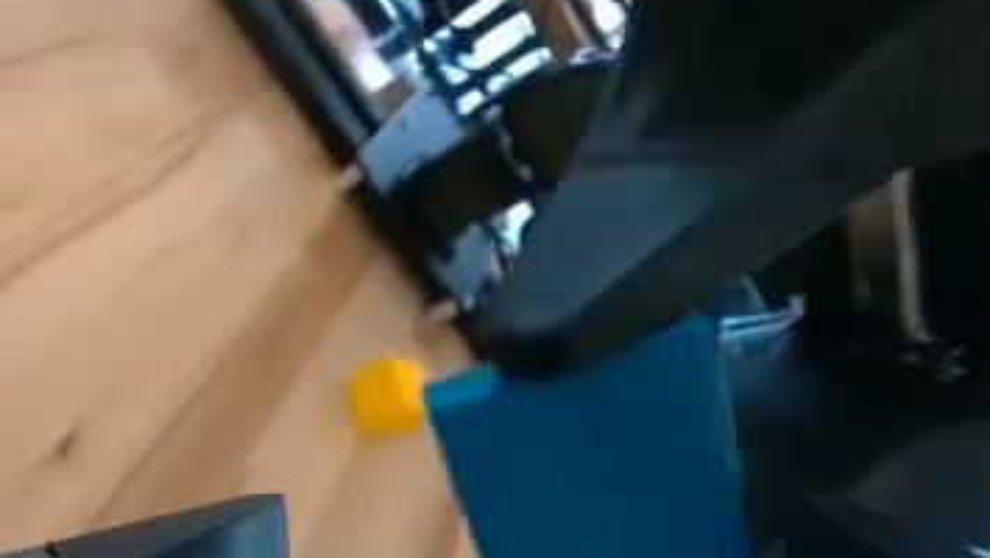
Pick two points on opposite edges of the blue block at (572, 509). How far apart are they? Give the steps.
True size ~ 3.2 cm
Opposite edges: (473, 534), (741, 469)
Apparent size = sqrt((741 - 473)**2 + (534 - 469)**2) = 276 px
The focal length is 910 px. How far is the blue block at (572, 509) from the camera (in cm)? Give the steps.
Distance = focal length * true size / apparent size = 910 * 3.2 / 276 = 10.6 cm
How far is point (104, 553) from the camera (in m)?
0.080
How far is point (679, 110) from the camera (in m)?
0.116
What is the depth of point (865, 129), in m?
0.103
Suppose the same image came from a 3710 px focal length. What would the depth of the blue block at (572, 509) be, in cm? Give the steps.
Distance = focal length * true size / apparent size = 3710 * 3.2 / 276 = 43.0 cm
